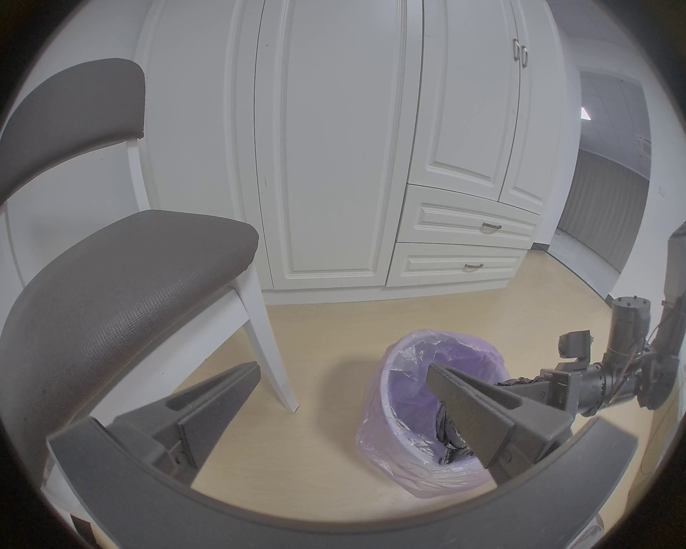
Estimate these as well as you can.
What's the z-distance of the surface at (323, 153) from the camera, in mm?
Approximately 403 millimeters.
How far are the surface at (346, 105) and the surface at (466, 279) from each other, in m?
0.786 meters or so.
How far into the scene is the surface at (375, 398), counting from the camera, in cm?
Its depth is about 23.1 centimeters.
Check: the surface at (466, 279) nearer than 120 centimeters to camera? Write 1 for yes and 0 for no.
1
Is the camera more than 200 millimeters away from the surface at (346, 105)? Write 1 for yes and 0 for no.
1
